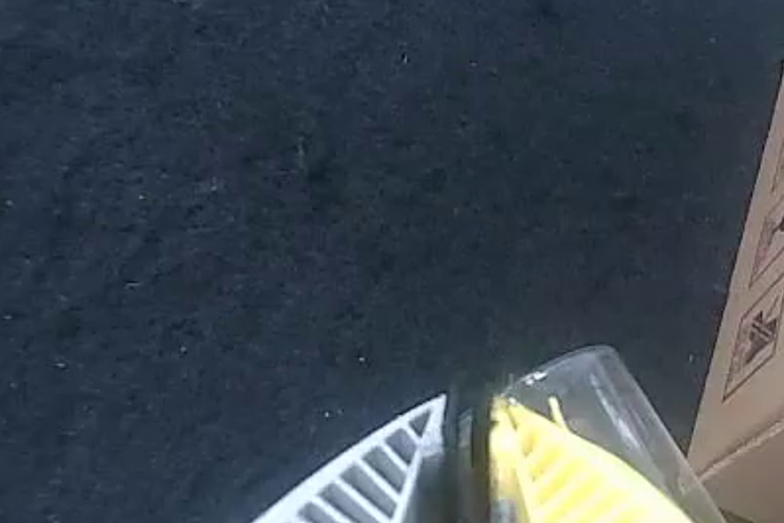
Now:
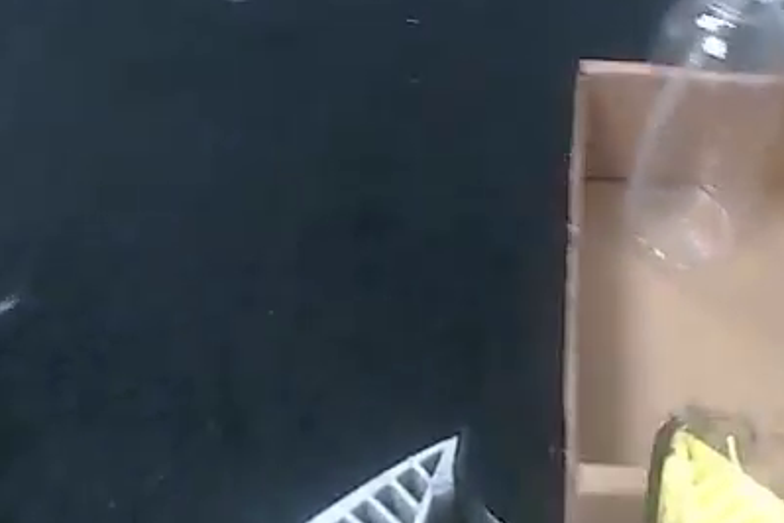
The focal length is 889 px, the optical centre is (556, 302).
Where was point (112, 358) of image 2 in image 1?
[195, 22]
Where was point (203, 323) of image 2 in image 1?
[318, 32]
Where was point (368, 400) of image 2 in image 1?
[490, 203]
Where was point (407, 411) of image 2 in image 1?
[533, 236]
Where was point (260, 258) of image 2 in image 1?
out of view
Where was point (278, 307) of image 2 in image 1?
[413, 55]
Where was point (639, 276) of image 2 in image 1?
out of view
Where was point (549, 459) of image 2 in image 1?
[684, 360]
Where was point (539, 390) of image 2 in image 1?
[692, 279]
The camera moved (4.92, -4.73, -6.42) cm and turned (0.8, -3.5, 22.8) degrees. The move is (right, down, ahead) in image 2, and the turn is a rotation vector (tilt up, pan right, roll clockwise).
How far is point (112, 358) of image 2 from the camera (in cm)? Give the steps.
In image 1: (195, 22)
Lens distortion: small
Without the rotation = (195, 22) rotated by (-0.8, 3.5, -22.8) degrees = (182, 189)
Parallax in y = 189 - 358 = -169 px
Pixels from centre = 189 - 302 = -113 px
Depth = (focal length * move down - pixels from centre * move ahead) / parallax = (889 * (-4.73) - (-113) * (-6.42)) / (-169) = (-4204.97 - 725.46) / (-169) = -4930.43 / (-169) = 29.2 cm
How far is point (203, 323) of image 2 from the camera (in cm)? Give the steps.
In image 1: (318, 32)
Lens distortion: small
Without the rotation = (318, 32) rotated by (-0.8, 3.5, -22.8) degrees = (293, 150)
Parallax in y = 150 - 323 = -173 px
Pixels from centre = 150 - 302 = -152 px
Depth = (focal length * move down - pixels from centre * move ahead) / parallax = (889 * (-4.73) - (-152) * (-6.42)) / (-173) = (-4204.97 - 975.84) / (-173) = -5180.81 / (-173) = 29.9 cm
